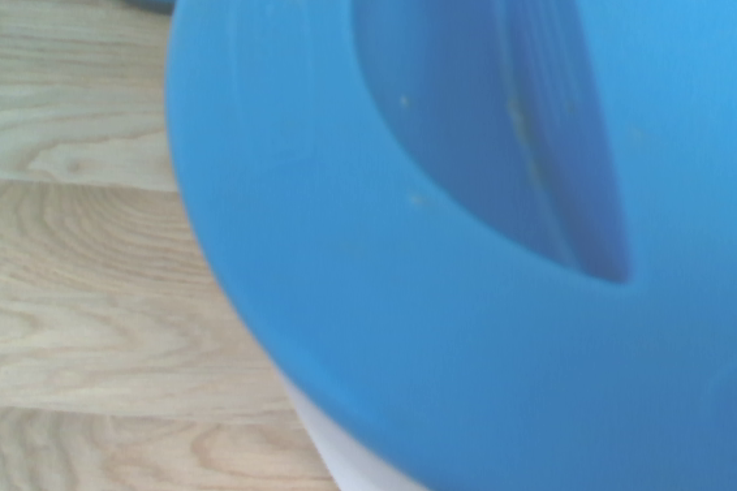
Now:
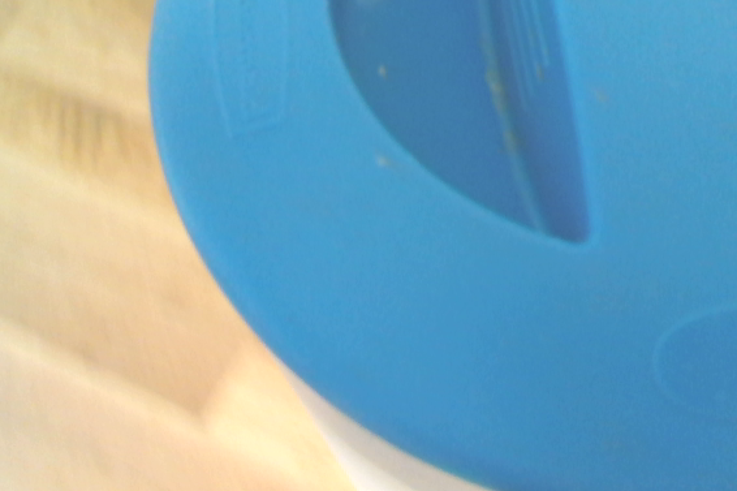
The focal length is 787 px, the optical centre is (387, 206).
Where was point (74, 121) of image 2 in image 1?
[33, 484]
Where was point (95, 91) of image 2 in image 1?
[53, 424]
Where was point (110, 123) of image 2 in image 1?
[92, 467]
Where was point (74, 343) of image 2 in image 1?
out of view
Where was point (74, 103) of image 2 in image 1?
[24, 454]
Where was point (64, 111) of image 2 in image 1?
[11, 473]
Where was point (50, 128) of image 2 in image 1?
out of view
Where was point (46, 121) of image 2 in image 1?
out of view
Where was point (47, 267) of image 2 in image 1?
out of view
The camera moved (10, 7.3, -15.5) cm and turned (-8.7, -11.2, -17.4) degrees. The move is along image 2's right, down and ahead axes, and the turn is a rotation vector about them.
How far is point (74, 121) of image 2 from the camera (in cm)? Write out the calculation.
Match in image 1: (33, 484)
Lens distortion: small
Without the rotation = (33, 484) rotated by (8.7, 11.2, 17.4) degrees = (169, 259)
Parallax in y = 259 - 121 = 138 px
Pixels from centre = 259 - 206 = 53 px
Depth = (focal length * move down - pixels from centre * move ahead) / parallax = (787 * 7.3 - 53 * (-15.5)) / 138 = (5745.1 - (-821.5)) / 138 = 6566.6 / 138 = 47.6 cm
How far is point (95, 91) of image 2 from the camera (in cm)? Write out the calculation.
Match in image 1: (53, 424)
Lens distortion: small
Without the rotation = (53, 424) rotated by (8.7, 11.2, 17.4) degrees = (198, 214)
Parallax in y = 214 - 91 = 123 px
Pixels from centre = 214 - 206 = 8 px
Depth = (focal length * move down - pixels from centre * move ahead) / parallax = (787 * 7.3 - 8 * (-15.5)) / 123 = (5745.1 - (-124)) / 123 = 5869.1 / 123 = 47.7 cm
